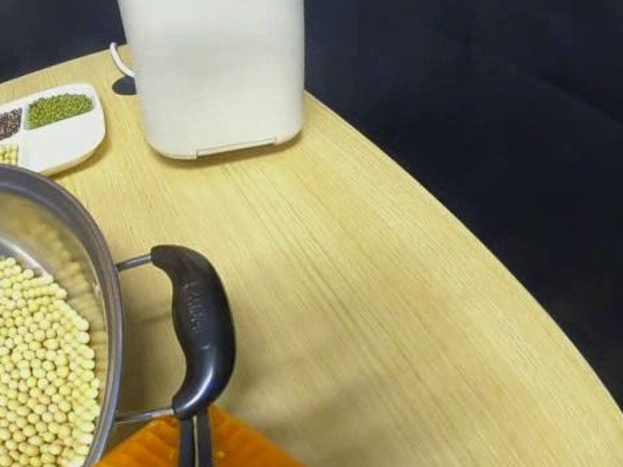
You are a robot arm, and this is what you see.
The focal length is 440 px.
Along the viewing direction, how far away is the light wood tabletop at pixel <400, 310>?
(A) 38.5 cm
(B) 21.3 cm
B
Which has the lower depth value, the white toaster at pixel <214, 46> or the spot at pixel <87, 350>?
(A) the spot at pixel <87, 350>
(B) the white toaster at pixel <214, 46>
A
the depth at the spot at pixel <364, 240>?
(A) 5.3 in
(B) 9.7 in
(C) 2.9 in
B
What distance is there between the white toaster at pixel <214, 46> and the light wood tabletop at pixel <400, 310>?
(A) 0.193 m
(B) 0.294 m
A
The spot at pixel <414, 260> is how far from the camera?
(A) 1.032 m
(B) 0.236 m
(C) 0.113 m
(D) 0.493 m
B
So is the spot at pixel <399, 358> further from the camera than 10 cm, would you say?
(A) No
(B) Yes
B
